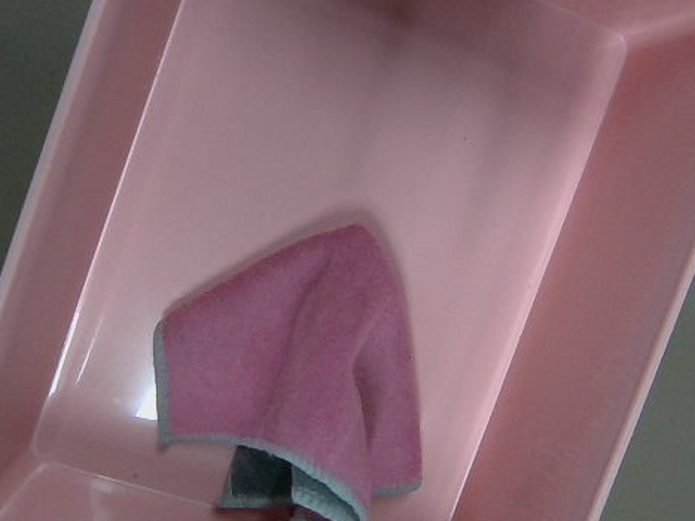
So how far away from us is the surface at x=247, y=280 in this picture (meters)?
About 0.332 meters.
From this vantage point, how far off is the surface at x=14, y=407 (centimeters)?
About 28.9 centimeters.
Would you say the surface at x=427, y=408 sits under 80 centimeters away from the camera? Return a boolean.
True
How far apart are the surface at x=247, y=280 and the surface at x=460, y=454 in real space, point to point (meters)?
About 0.147 meters.
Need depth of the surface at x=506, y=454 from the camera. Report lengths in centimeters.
About 34.6 centimeters.
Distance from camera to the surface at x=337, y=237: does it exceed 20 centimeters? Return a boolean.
True
